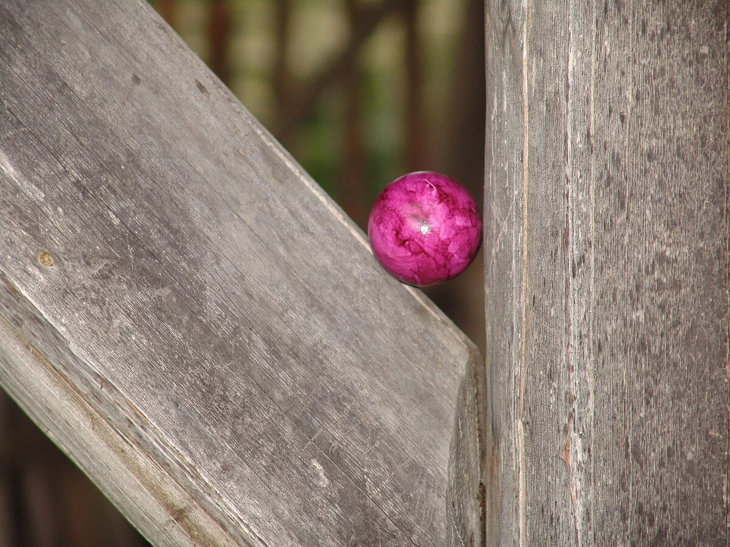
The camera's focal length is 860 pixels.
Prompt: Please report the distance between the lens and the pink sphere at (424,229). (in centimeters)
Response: 33.3 cm.

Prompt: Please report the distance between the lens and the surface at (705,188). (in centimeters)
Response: 28.1 cm.

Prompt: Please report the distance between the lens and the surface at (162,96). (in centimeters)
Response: 32.8 cm.

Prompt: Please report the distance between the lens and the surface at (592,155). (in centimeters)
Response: 27.6 cm.

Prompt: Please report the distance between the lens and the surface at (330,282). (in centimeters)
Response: 33.2 cm.

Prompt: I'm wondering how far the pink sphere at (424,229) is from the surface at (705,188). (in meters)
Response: 0.103 m.

